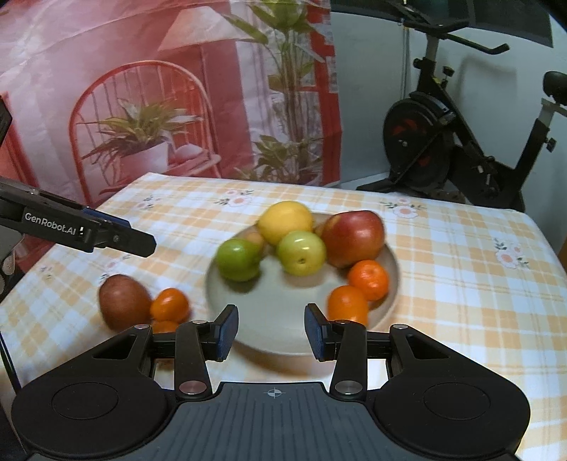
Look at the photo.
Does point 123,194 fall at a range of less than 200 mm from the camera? No.
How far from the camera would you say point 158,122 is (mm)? 610 mm.
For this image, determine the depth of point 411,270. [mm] 265 mm.
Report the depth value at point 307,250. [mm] 248 mm.
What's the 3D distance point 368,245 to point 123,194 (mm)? 556 mm.
